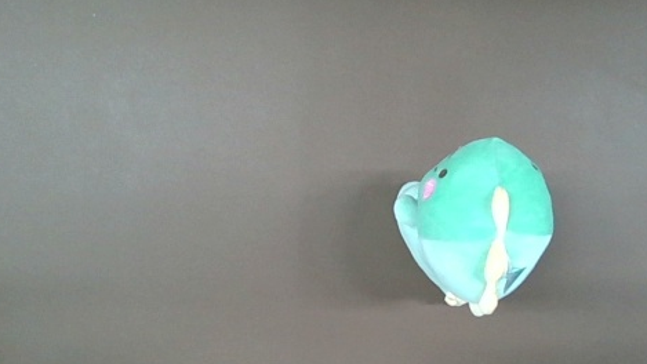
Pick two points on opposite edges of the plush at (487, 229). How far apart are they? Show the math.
True span ~ 11.1 cm
Edge pixels: (440, 160), (522, 281)
Span in pixels = sqrt((522 - 440)**2 + (281 - 160)**2) = 146 px
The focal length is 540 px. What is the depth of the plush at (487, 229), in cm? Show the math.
Distance = focal length * true span / span in pixels = 540 * 11.1 / 146 = 41.1 cm
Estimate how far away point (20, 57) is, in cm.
54.9
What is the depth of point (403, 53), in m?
0.540
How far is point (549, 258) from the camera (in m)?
0.557
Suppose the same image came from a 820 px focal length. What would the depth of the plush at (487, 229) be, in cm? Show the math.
Distance = focal length * true span / span in pixels = 820 * 11.1 / 146 = 62.3 cm
